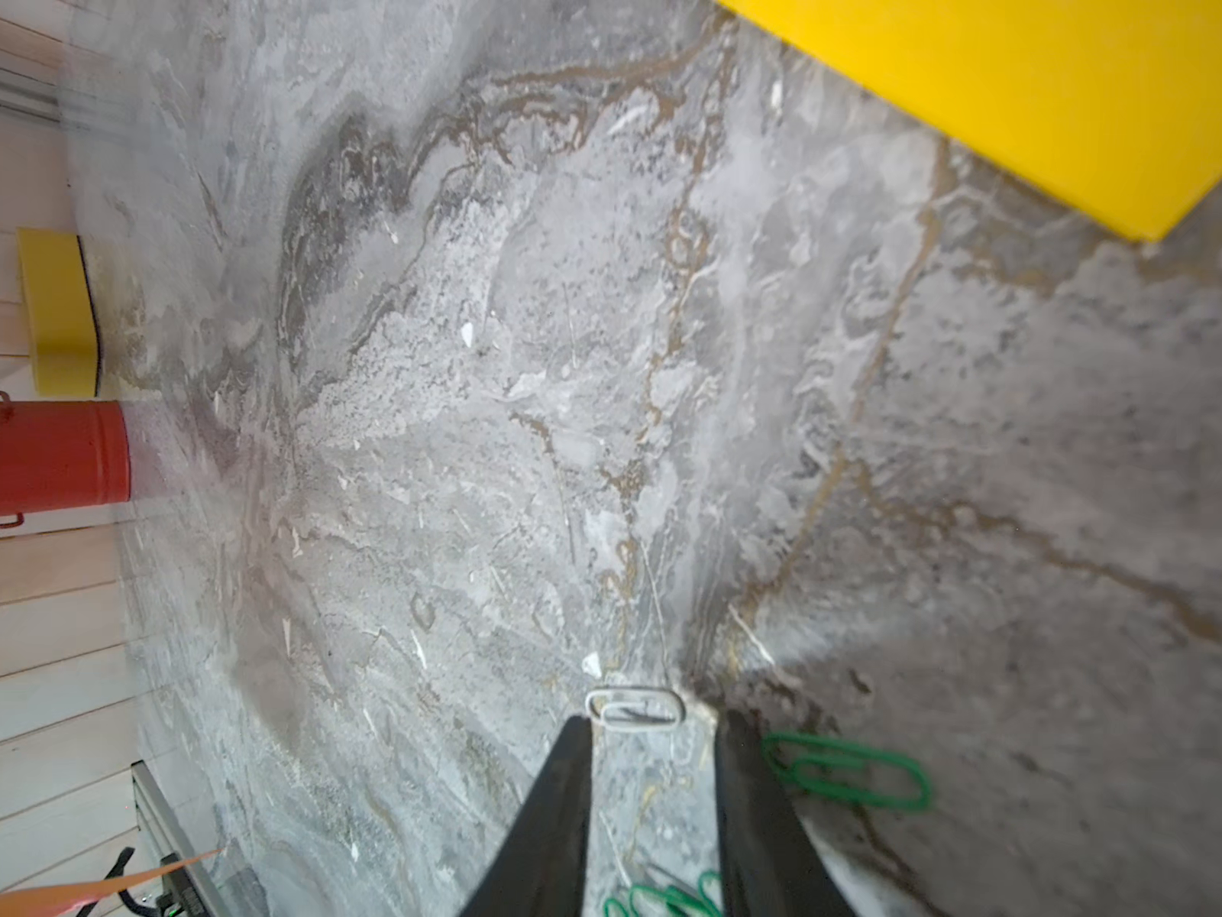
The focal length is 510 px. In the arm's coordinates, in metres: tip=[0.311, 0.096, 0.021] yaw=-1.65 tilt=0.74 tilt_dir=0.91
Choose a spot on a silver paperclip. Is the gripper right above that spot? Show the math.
Silver paperclip: pixel (634, 706)
Where the gripper would land: (695, 715)
Gap right in the image ≈ -0.016 m
Gap up in the image ≈ -0.003 m
Image right, in the arm's axes = (cos(yaw), sin(yaw)) = (cos(-1.65), sin(-1.65)) = (-0.079, -0.997)
Image up, in the arm's axes = (-sin(yaw), cos(yaw)) = (0.997, -0.079)
Move = gap right × image right + gap up × image up = -0.016 × (-0.079, -0.997) + (-0.003) × (0.997, -0.079) = (-0.002, 0.016) m
Goal = tip + move = (0.311, 0.096) + (-0.002, 0.016) = (0.309, 0.112) m
Distance to move = √((-0.002)² + 0.016²) = 0.016 m
Lined up (within 0.02 m)? 0.016 < 0.02, so yes
